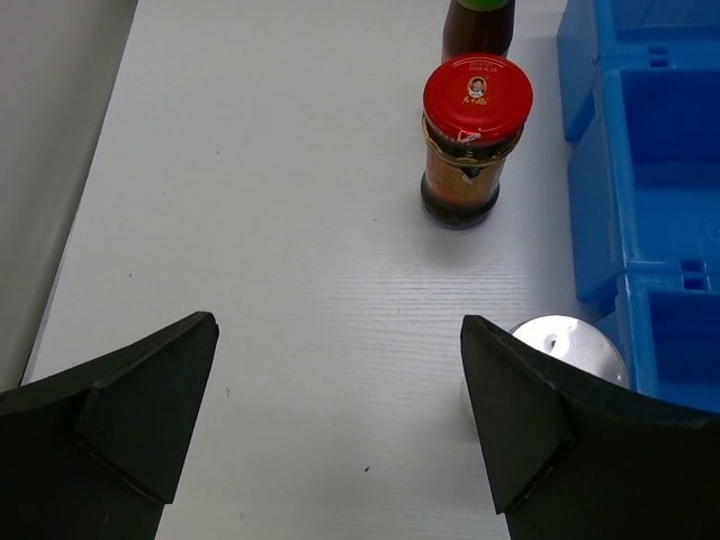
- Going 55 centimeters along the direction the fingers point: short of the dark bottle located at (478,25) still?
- no
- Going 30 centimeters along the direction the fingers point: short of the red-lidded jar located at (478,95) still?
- no
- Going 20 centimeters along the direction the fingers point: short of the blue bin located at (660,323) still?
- no
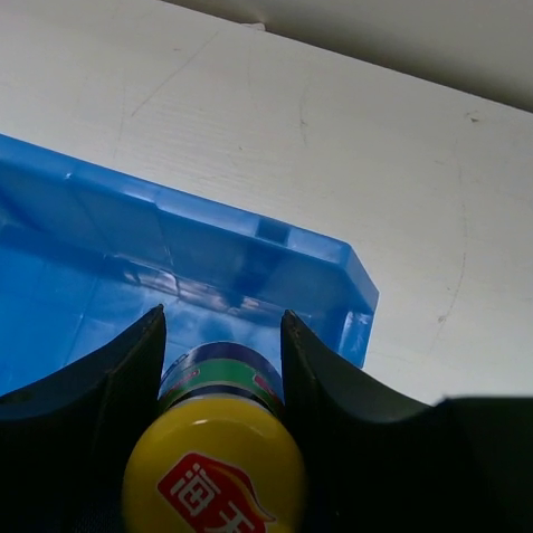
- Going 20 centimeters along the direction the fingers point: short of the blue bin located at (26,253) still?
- no
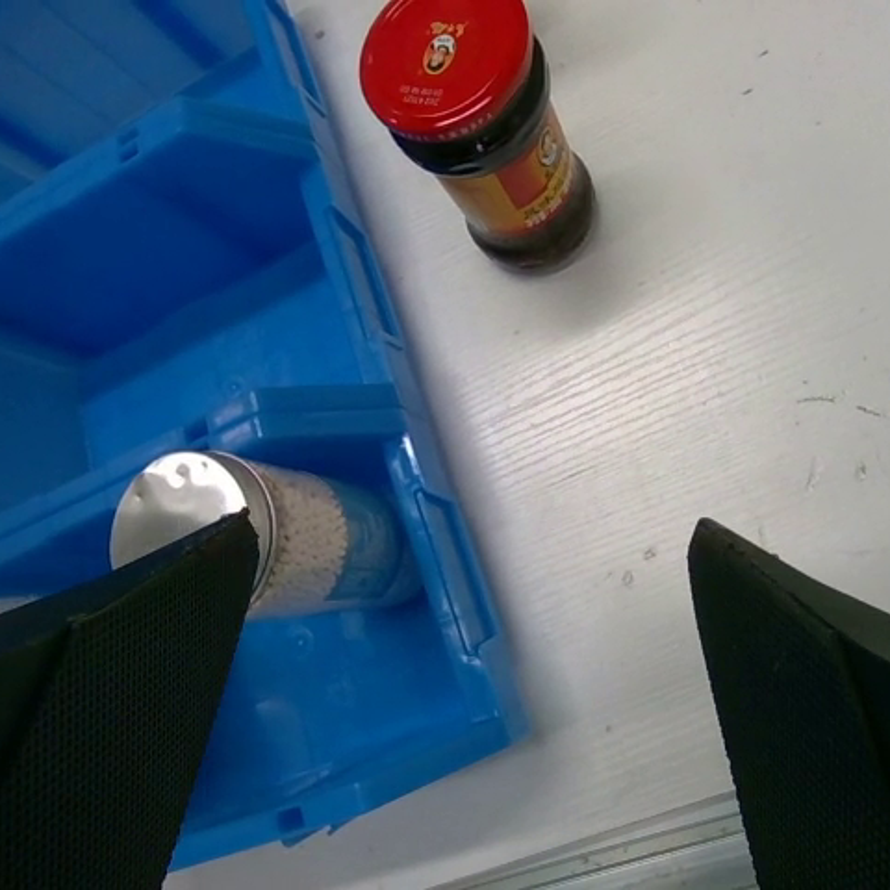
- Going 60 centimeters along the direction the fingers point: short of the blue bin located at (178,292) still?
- no
